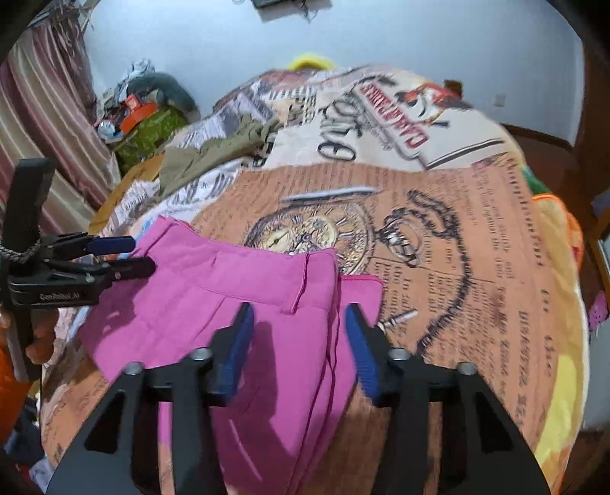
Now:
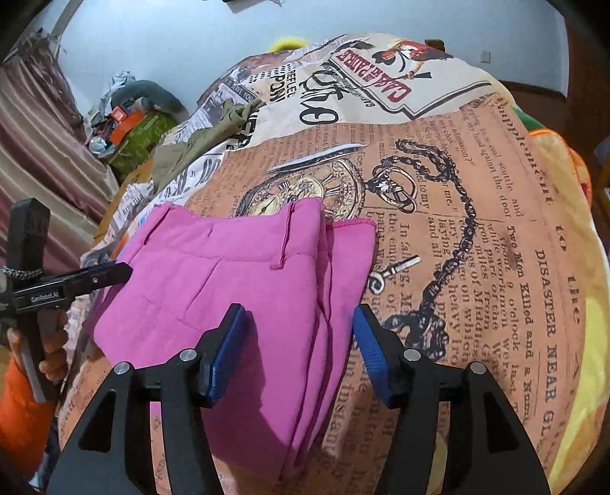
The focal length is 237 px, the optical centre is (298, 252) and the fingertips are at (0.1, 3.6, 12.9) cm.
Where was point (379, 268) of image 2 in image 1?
[381, 317]
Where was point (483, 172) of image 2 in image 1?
[484, 233]
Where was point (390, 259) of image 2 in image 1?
[391, 310]
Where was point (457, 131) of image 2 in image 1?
[465, 188]
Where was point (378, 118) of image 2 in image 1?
[393, 163]
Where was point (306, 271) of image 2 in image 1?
[317, 323]
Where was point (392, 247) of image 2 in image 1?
[394, 299]
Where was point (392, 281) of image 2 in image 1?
[392, 331]
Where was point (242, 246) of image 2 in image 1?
[251, 283]
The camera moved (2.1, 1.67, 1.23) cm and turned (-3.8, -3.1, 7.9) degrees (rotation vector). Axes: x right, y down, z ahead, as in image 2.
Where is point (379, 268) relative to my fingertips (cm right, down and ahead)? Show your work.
Match in image 1: (381, 317)
Lens distortion: too large to triangulate
Estimated depth ≈ 13.9 cm
Right of the camera ≈ 5.0 cm
Down from the camera ≈ 1.0 cm
From the fingertips = (right, down, depth) - fingertips = (5.0, 1.0, 13.9) - (0.1, 3.6, 12.9) = (4.9, -2.6, 1.0) cm
Would the fingertips close on that exact spot? no
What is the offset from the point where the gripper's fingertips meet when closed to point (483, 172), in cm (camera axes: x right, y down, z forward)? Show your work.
Match in image 1: (484, 233)
Lens distortion: too large to triangulate
Estimated depth ≈ 15.6 cm
Right of the camera ≈ 16.9 cm
Down from the camera ≈ -7.3 cm
From the fingertips = (right, down, depth) - fingertips = (16.9, -7.3, 15.6) - (0.1, 3.6, 12.9) = (16.8, -10.9, 2.7) cm
Would the fingertips close on that exact spot? no
